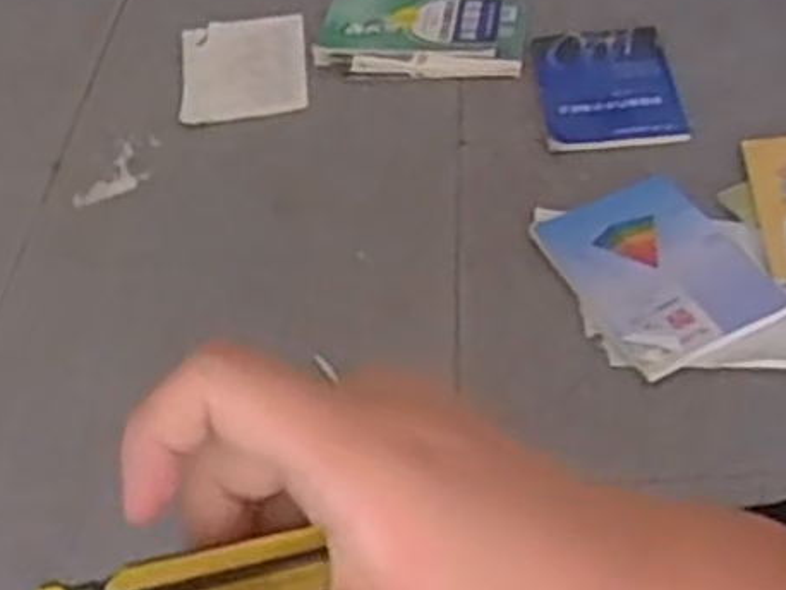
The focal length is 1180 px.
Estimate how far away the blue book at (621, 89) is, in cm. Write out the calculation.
Endpoints: (537, 93), (680, 93)
Physical size ~ 20.2 cm
Size in pixels = 680 - 537 = 143 px
Depth = focal length * physical size / size in pixels = 1180 * 20.2 / 143 = 166.7 cm
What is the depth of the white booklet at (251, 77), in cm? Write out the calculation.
Endpoints: (180, 70), (308, 70)
Physical size ~ 19.4 cm
Size in pixels = 308 - 180 = 128 px
Depth = focal length * physical size / size in pixels = 1180 * 19.4 / 128 = 178.8 cm
